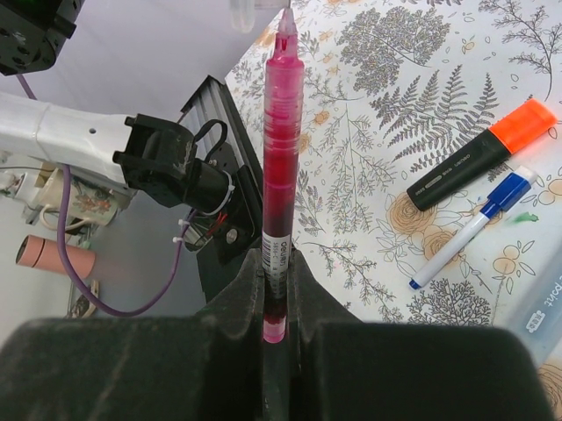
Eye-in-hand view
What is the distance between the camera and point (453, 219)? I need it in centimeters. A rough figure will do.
26 cm, roughly.
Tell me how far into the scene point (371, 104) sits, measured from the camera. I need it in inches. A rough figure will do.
14 in.
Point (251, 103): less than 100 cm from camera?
Yes.
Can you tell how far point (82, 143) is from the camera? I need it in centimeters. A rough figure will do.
About 36 cm.
